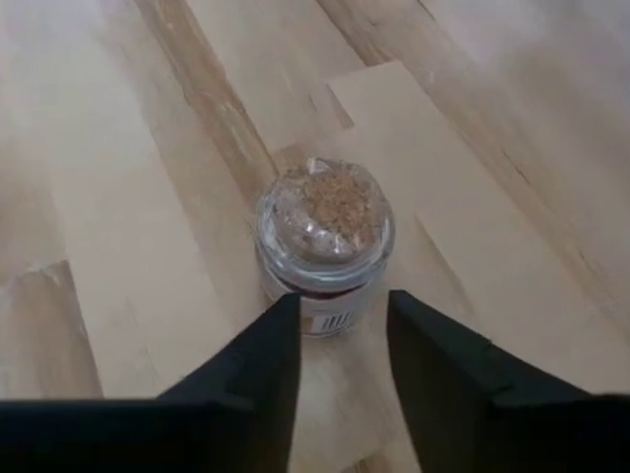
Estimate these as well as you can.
depth to the spot at (105, 63):
8.2 inches
est. distance the spot at (310, 67) to the spot at (513, 213):
4.8 inches
the spot at (500, 358) observed depth:
2.8 inches
